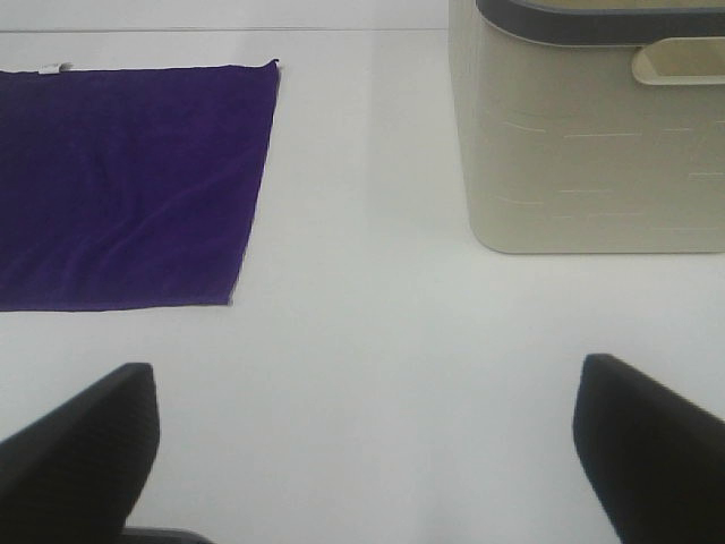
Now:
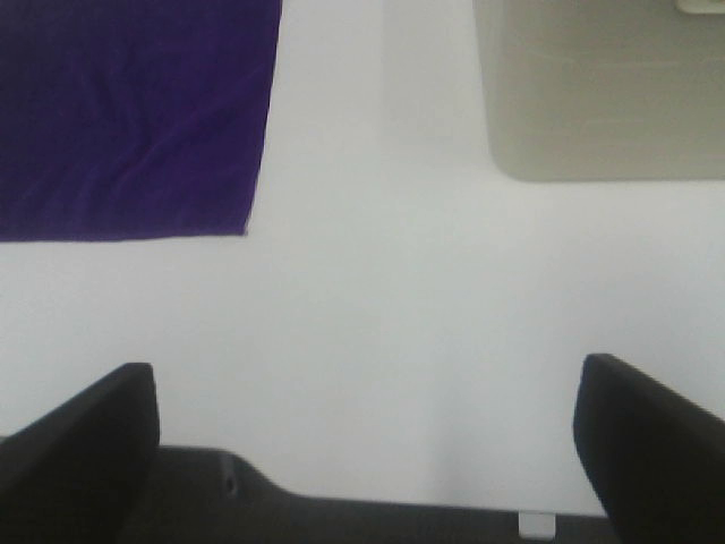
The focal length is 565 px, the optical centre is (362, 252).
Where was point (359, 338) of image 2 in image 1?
[344, 406]
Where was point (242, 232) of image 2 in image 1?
[227, 302]
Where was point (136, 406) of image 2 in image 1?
on the gripper
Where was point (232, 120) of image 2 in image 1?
[223, 197]
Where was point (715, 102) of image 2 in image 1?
[681, 171]
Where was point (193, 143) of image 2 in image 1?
[183, 217]
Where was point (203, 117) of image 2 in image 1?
[195, 194]
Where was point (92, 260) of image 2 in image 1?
[73, 329]
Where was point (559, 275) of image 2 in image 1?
[545, 342]
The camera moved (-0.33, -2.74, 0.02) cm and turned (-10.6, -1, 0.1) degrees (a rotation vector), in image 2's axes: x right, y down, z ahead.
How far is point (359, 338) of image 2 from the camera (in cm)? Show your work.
In image 1: (344, 406)
Lens distortion: small
Without the rotation = (344, 406) rotated by (10.6, 1, -0.1) degrees = (354, 298)
Disparity in y = 298 - 338 = -40 px
Pixels from centre = 298 - 252 = 46 px
Depth = (focal length · move down - pixels from centre · move ahead) / disparity = (565 · (-2.74) - 46 · 0.02) / (-40) = (-1548.1 - 0.92) / (-40) = -1549.02 / (-40) = 38.7 cm
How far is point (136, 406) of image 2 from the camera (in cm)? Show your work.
In image 1: it moves with the camera, so can't triangulate
Estimated depth ≈ 10.9 cm
